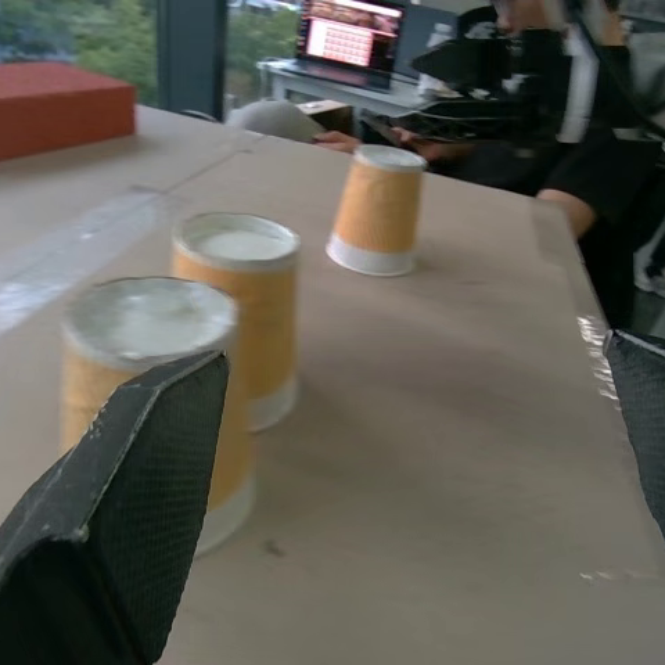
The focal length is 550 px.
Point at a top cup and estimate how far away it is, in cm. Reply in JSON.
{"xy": [374, 229], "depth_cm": 39.6}
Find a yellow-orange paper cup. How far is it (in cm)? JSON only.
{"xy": [125, 326], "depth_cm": 17.1}
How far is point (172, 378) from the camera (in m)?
0.08
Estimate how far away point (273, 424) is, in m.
0.26
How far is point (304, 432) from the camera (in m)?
0.26
